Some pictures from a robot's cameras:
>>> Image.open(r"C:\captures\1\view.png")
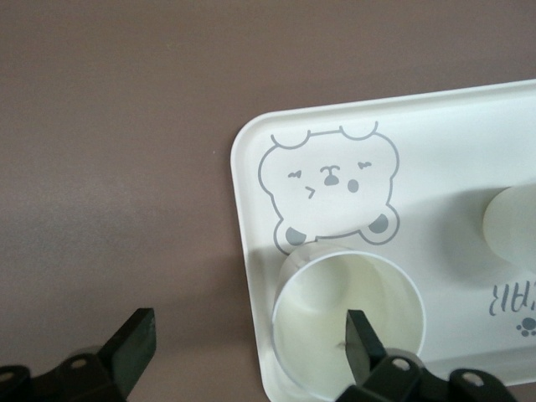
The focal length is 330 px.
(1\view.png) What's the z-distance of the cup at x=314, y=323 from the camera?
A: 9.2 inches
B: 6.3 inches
A
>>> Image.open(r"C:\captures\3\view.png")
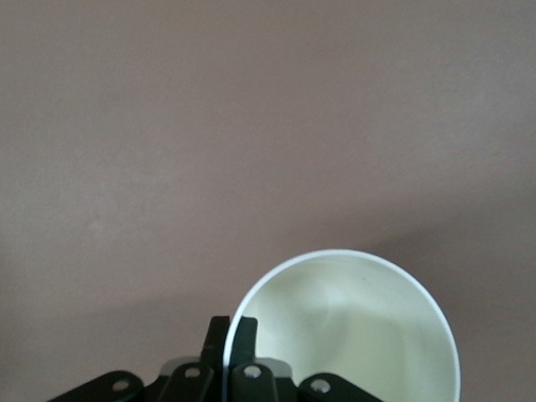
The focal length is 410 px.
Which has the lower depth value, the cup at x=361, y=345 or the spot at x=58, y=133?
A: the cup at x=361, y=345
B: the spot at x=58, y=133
A
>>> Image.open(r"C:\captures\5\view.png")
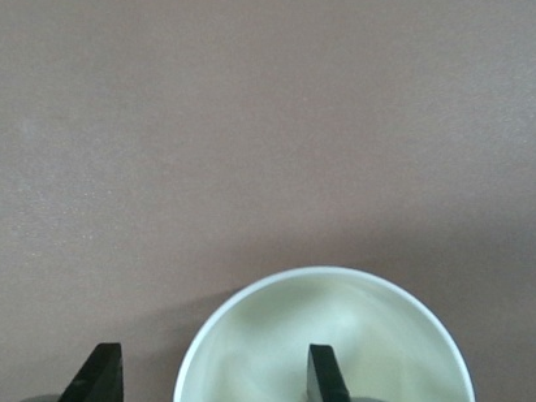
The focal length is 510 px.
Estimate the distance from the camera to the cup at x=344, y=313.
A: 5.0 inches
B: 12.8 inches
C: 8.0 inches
C
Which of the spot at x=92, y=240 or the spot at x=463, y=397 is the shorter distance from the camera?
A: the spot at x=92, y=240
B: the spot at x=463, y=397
B
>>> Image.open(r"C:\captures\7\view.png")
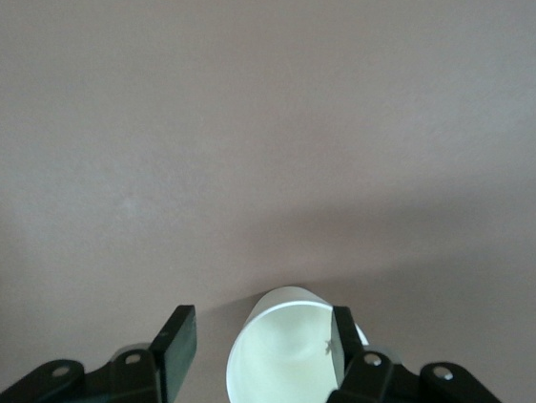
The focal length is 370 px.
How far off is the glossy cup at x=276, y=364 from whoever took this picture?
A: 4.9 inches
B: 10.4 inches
B
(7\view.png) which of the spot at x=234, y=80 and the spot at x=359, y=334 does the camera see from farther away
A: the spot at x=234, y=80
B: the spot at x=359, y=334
A
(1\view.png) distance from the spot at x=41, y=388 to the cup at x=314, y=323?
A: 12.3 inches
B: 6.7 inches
B
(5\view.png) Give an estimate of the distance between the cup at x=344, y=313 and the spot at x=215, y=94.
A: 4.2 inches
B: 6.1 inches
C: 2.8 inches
A
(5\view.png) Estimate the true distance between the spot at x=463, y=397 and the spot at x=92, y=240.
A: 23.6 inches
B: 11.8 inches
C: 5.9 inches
C
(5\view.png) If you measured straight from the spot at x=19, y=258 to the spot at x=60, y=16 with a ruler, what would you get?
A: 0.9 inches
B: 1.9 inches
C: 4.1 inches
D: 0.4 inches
C
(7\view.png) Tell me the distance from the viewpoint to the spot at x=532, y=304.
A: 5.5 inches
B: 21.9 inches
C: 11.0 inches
C
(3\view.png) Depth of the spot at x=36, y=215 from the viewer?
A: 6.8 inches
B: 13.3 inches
B
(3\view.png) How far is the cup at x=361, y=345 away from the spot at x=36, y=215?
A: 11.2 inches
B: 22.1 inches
A
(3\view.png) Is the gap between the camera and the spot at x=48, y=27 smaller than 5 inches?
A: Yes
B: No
B
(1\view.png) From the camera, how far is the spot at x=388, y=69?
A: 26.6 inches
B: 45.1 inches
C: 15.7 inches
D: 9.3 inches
D
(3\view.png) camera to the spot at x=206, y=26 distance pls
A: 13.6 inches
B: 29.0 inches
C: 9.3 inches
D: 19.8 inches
A
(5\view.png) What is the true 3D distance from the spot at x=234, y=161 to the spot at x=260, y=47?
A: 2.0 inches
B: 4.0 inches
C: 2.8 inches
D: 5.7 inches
A
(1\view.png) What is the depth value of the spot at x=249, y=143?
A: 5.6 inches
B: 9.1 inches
B
